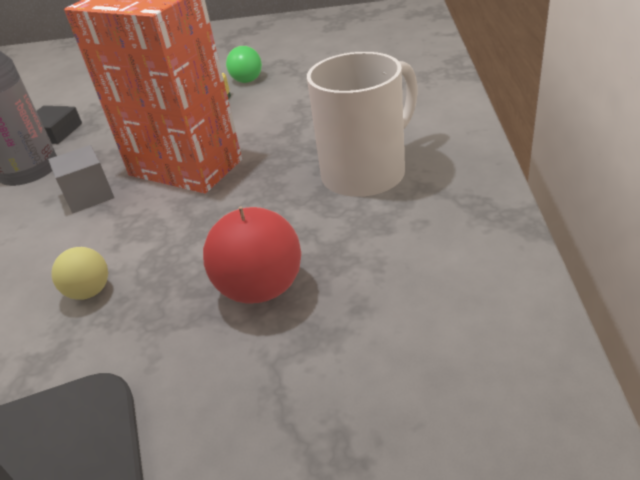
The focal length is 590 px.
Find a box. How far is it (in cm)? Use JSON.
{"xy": [159, 88], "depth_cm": 48.9}
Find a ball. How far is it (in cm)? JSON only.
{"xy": [79, 273], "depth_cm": 42.9}
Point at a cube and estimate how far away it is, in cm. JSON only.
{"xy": [81, 178], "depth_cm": 53.5}
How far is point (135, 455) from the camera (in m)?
0.334
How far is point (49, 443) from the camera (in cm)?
34.6
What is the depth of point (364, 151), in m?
0.486
